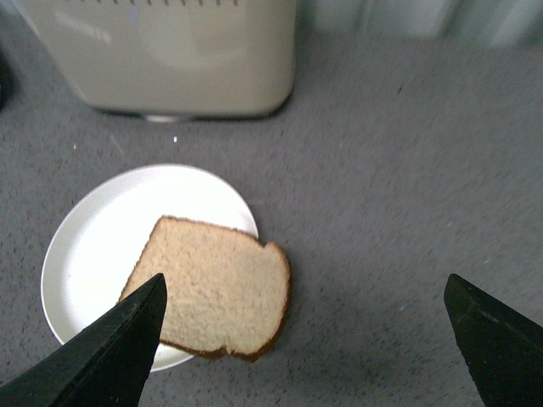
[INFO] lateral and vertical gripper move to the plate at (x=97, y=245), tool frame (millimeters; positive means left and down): [+171, +117]
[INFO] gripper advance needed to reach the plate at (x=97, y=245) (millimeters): 176
